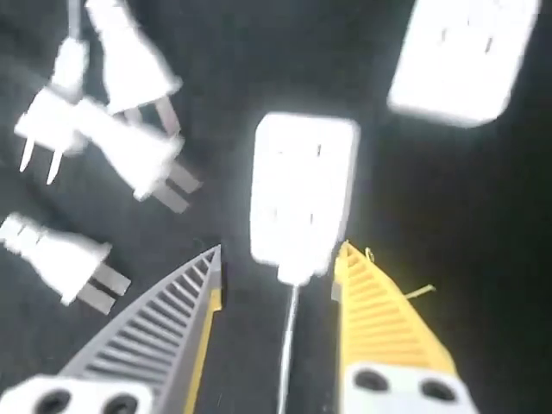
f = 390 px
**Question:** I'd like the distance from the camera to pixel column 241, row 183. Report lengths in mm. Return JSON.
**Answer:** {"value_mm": 151}

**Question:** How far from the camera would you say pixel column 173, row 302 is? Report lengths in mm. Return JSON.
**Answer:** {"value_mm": 99}

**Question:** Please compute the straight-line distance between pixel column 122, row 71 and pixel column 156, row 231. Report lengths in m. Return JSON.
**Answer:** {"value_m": 0.063}

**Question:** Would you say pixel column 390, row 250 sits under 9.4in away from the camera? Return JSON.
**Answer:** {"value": true}

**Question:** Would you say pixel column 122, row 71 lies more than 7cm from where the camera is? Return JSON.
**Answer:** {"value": true}

